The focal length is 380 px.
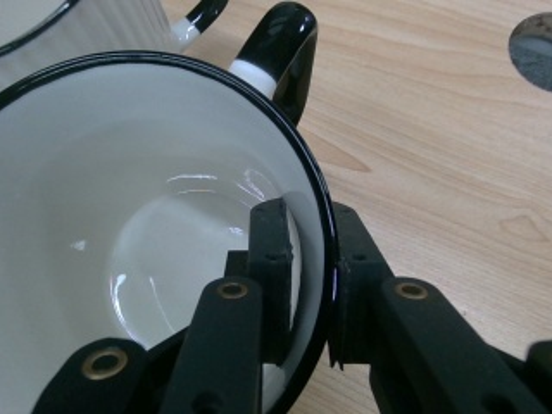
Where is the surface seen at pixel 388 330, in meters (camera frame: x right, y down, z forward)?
(0.020, 0.022, 0.066)

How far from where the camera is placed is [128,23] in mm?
118

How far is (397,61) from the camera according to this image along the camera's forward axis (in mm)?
197

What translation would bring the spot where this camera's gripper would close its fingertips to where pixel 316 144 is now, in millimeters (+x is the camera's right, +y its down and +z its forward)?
(14, -38, 73)

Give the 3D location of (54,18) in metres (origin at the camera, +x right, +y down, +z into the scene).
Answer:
(-0.057, -0.049, 0.095)

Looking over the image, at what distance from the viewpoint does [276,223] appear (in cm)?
8.8

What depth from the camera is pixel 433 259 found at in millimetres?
169

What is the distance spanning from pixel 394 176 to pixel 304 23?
0.098 meters

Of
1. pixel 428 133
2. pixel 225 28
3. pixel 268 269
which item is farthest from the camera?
pixel 225 28

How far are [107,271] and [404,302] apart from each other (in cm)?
11.3

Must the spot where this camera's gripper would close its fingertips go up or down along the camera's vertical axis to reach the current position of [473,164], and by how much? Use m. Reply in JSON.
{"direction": "up", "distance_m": 0.027}

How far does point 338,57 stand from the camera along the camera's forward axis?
0.653 ft

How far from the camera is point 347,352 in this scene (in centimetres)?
7.7

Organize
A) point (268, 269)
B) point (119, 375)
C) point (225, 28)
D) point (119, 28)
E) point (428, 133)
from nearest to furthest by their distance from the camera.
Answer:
1. point (119, 375)
2. point (268, 269)
3. point (119, 28)
4. point (428, 133)
5. point (225, 28)

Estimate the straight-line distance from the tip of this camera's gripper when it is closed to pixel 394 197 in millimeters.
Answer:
82

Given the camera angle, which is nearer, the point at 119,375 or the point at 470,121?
the point at 119,375

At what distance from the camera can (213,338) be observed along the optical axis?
5.7 cm

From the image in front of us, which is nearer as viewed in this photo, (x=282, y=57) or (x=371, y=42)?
(x=282, y=57)

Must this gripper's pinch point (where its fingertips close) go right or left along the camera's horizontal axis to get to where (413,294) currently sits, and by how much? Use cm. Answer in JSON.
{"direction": "right", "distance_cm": 1.9}

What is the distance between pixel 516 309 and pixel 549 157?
7.5cm

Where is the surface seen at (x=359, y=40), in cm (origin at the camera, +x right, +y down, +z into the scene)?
(4.5, -8.9, 20.2)

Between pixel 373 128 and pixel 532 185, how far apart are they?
78 mm

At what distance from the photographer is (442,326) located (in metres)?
0.060

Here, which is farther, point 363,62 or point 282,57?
point 363,62

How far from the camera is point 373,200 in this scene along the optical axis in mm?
177

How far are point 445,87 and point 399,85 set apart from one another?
0.023 metres

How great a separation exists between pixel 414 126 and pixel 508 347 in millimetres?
107
